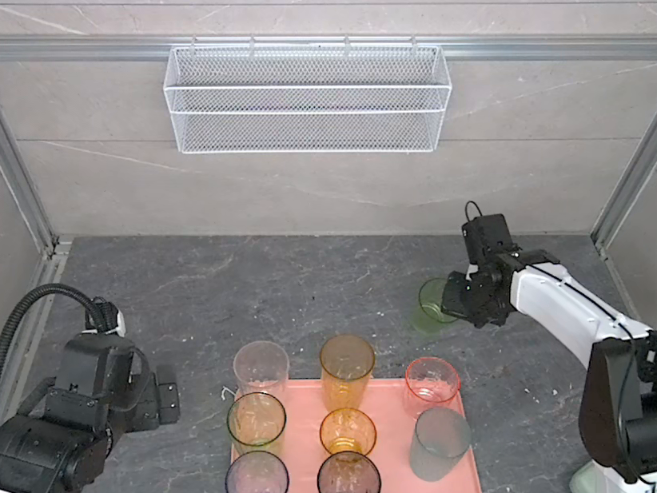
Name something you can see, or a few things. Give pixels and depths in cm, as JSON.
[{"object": "tall blue glass", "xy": [259, 492], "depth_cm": 85.5}, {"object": "tall yellow glass", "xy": [345, 376], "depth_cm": 85.4}, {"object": "short yellow glass", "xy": [344, 428], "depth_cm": 91.0}]
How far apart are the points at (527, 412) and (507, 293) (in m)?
0.332
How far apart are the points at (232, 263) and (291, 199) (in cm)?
17.8
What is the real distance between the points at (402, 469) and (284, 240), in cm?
53.8
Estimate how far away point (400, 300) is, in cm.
114.3
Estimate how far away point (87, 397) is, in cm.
51.9
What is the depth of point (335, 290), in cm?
114.6
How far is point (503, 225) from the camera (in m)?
0.826
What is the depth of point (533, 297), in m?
0.701
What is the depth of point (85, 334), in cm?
54.9
